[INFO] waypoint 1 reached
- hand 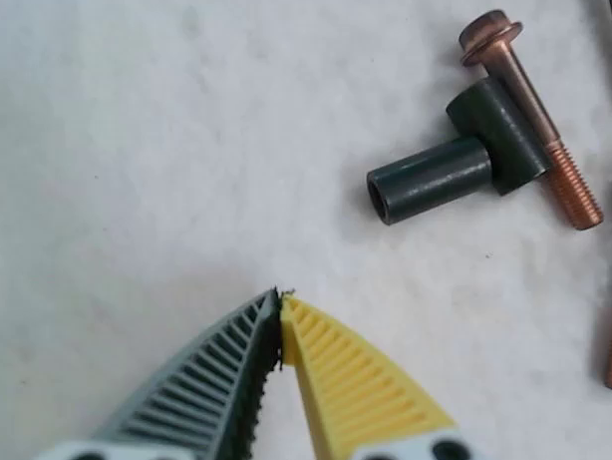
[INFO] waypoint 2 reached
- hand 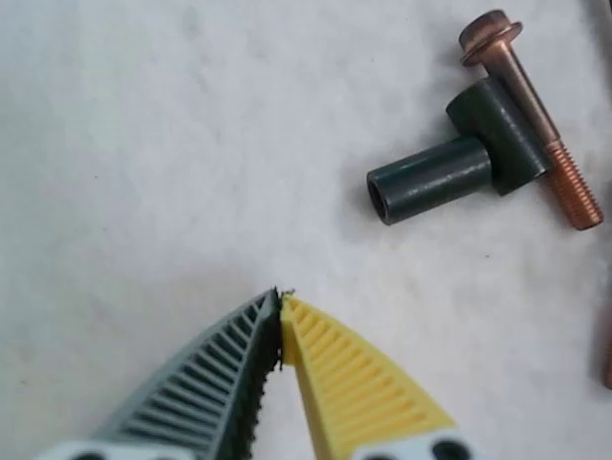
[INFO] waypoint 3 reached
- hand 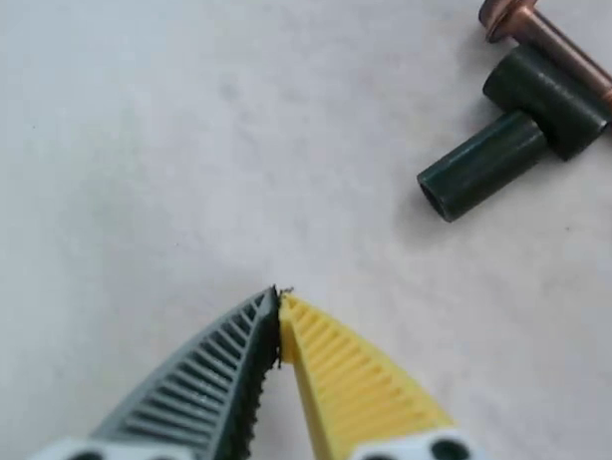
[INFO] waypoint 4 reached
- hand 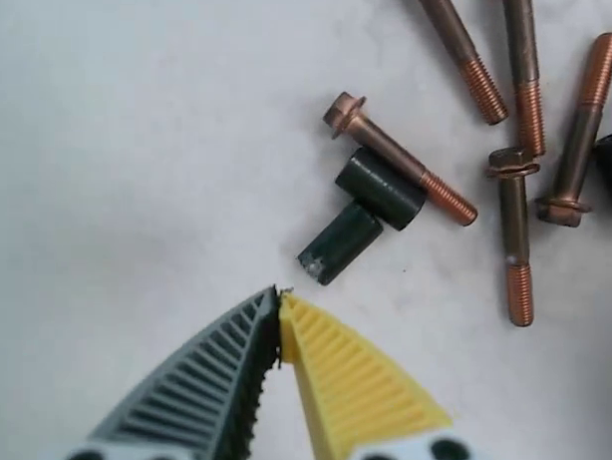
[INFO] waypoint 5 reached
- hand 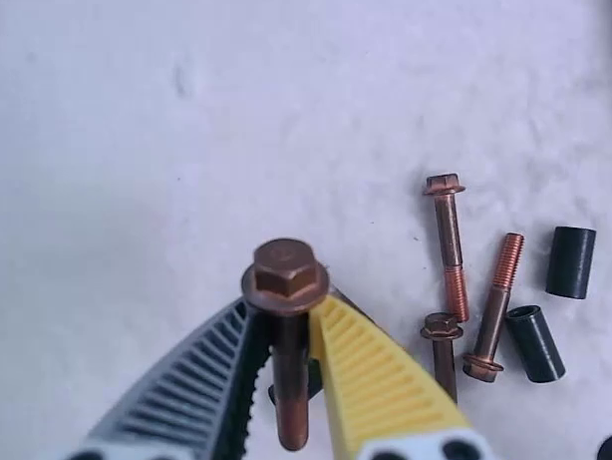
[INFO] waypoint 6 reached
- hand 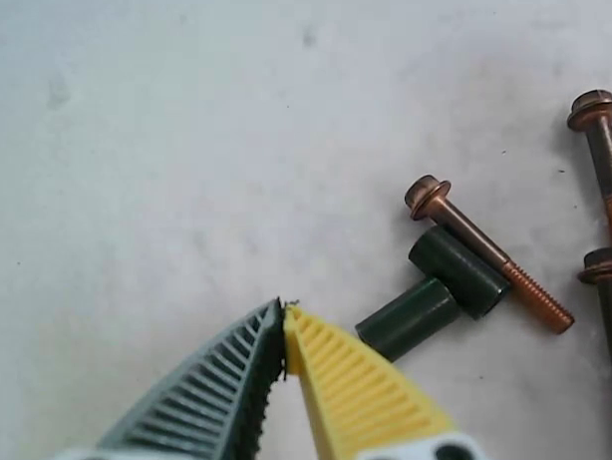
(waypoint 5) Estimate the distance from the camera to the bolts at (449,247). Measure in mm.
The bolts at (449,247) appear at a camera distance of 223 mm.
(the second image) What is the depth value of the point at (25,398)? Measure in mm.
The point at (25,398) has a depth from the camera of 159 mm.
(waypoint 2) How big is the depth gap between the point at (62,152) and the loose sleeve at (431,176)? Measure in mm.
Along the optical axis, the point at (62,152) is offset behind the loose sleeve at (431,176) by 25 mm.
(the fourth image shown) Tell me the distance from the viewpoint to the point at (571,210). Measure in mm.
Seen from the camera, the point at (571,210) lies at a depth of 176 mm.
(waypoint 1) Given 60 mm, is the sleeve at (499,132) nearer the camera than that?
No.
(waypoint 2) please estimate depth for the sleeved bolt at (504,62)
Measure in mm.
The z-distance from the camera to the sleeved bolt at (504,62) is 157 mm.
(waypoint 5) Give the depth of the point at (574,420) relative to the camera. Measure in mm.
The point at (574,420) is at a depth of 226 mm.
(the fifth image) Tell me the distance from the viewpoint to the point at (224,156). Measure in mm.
The distance from the camera to the point at (224,156) comes out to 241 mm.
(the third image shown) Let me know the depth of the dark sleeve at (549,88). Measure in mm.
Relative to the camera, the dark sleeve at (549,88) sits at a depth of 141 mm.
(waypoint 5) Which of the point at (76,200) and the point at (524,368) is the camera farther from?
When the point at (76,200) and the point at (524,368) are compared by camera distance, the farther is the point at (76,200).
